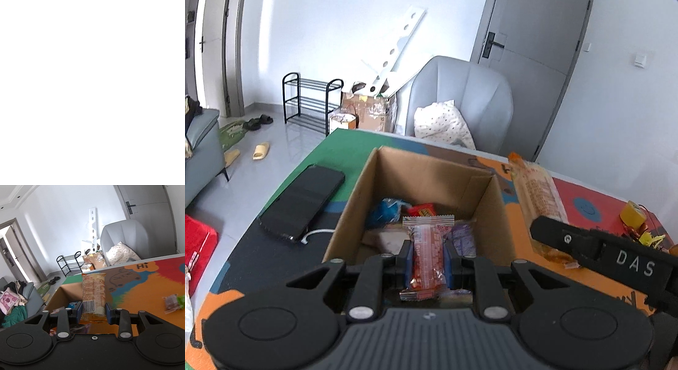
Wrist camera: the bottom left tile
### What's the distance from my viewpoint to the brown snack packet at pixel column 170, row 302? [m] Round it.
0.2 m.

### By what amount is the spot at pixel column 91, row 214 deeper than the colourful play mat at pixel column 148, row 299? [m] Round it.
1.4 m.

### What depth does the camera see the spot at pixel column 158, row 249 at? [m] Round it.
1.6 m.

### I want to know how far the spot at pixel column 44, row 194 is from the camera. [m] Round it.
1.6 m.

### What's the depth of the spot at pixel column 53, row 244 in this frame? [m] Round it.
2.3 m.

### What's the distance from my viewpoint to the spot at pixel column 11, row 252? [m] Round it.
2.7 m.

